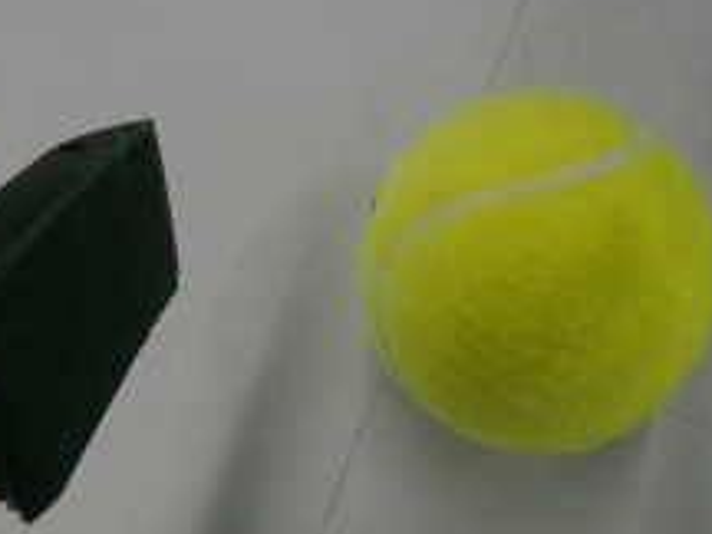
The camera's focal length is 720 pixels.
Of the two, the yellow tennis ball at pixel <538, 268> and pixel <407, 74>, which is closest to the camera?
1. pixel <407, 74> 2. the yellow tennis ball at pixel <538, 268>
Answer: 2
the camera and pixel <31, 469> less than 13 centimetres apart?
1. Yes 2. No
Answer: 1
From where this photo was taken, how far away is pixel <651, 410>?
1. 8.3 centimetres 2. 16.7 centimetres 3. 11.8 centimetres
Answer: 3
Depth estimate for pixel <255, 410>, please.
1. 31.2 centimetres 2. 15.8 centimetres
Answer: 2
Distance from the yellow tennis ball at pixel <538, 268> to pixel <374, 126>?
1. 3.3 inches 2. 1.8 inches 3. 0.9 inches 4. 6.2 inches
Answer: 1
